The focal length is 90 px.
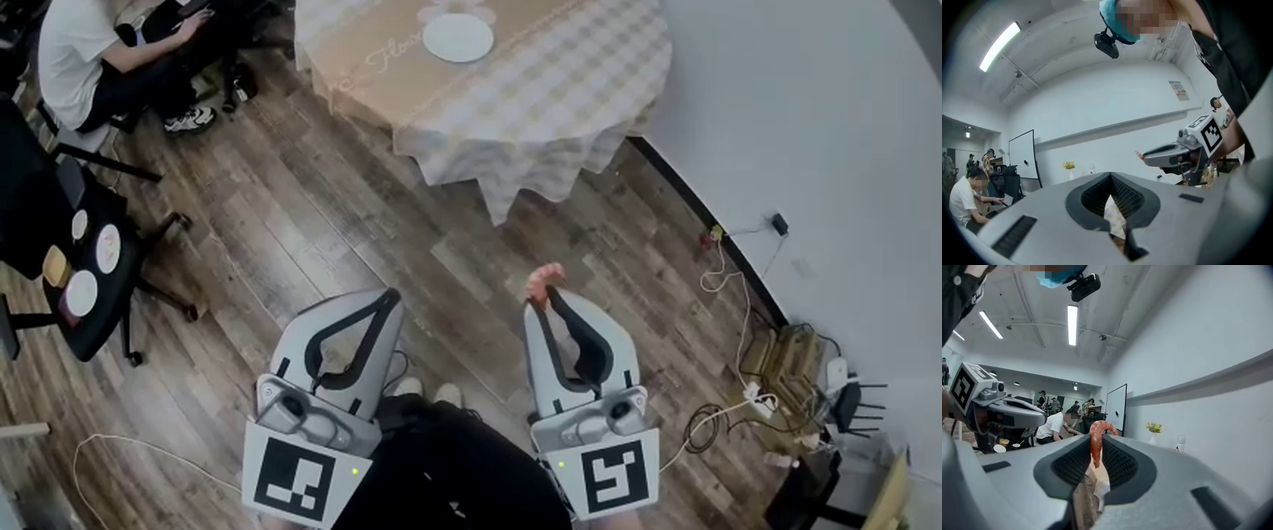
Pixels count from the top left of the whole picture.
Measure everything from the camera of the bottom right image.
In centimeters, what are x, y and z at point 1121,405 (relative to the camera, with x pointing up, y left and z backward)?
(-14.7, -28.6, -184.1)

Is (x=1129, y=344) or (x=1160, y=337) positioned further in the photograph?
(x=1129, y=344)

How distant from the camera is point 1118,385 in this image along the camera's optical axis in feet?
8.411

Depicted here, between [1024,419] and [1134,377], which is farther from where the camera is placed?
[1134,377]

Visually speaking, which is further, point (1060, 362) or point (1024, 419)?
point (1060, 362)

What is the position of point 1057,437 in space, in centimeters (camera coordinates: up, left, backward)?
(-63.5, 76.1, -128.8)

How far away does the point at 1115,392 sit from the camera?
227.6 cm

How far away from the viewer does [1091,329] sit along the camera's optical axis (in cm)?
218.5

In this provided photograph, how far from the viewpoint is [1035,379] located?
456.8 centimetres

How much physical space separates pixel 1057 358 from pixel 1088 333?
1755mm

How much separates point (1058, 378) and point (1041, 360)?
1103 mm

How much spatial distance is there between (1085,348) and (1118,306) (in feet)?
6.461

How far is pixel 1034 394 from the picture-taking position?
4579mm

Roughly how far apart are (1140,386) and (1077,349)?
9.070 feet

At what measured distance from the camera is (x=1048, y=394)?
4715 millimetres

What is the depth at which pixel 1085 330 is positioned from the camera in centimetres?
194.6

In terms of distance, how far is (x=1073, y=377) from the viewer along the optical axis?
3339mm

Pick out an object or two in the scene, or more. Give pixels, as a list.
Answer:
- shrimp (1097, 440)
